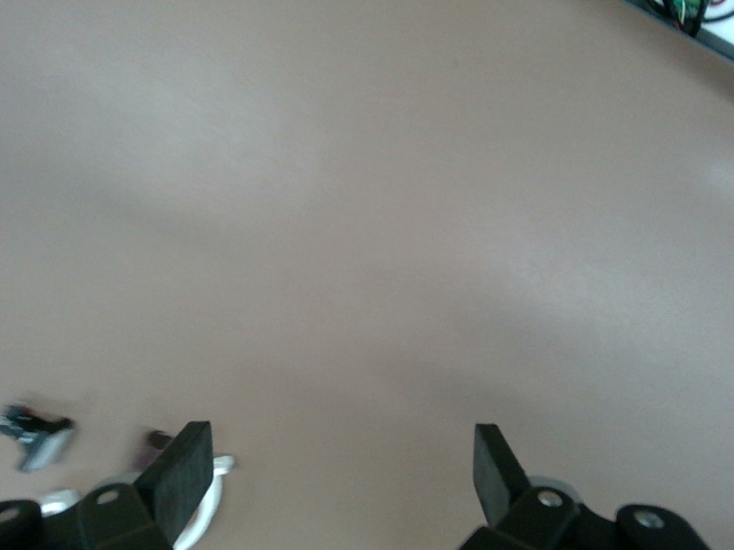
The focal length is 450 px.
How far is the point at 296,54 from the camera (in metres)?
0.41

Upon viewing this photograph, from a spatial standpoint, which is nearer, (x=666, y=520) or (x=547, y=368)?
(x=666, y=520)

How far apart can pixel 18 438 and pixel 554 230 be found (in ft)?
1.89

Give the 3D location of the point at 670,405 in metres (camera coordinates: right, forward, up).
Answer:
(0.328, 0.482, -0.137)

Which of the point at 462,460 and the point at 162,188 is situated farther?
the point at 462,460

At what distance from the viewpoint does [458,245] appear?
0.45 metres

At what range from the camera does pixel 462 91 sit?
0.42m

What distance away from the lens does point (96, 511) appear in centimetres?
10.1

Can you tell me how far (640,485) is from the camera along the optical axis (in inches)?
19.52

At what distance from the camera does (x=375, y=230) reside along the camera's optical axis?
0.44 metres

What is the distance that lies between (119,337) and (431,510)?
1.247 feet

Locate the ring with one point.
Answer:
[213,503]

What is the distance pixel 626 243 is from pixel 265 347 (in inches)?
15.12

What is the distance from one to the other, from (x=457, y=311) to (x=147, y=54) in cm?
38.3

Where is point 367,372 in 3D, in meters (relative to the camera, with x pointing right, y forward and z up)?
(-0.003, 0.462, -0.097)

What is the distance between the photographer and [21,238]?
0.43 meters

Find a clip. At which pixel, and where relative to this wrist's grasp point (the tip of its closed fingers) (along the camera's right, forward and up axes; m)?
[34, 427], offset (-0.330, 0.282, -0.088)

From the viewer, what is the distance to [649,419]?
48.4cm

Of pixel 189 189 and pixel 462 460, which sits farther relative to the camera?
pixel 462 460
